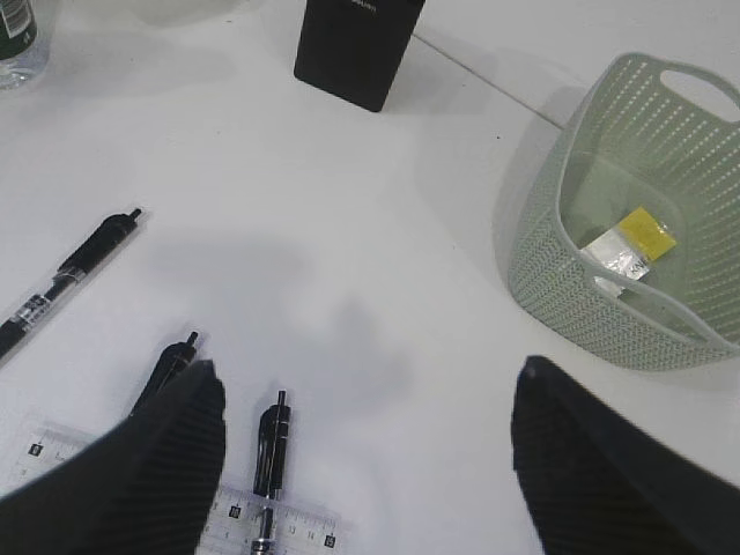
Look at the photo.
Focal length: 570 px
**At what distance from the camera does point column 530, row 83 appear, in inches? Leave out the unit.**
20.2

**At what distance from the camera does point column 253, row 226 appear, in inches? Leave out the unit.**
14.8

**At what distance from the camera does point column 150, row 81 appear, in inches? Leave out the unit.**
16.2

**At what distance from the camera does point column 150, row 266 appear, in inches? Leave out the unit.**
13.5

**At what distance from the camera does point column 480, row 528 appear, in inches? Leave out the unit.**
12.5

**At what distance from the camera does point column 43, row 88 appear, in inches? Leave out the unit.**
15.2

